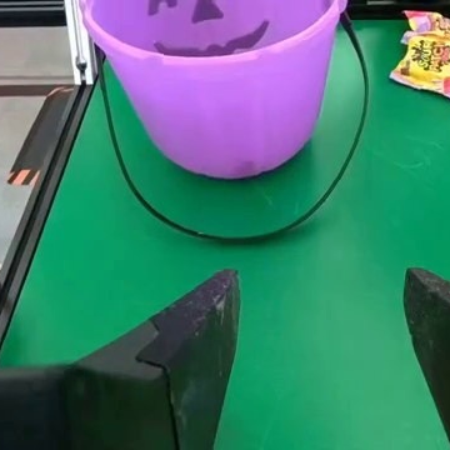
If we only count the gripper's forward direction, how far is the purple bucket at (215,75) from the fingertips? 14.2 centimeters
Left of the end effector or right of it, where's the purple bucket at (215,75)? left
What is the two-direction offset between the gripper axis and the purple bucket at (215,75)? 4.7 centimeters to the left, then 5.3 centimeters up
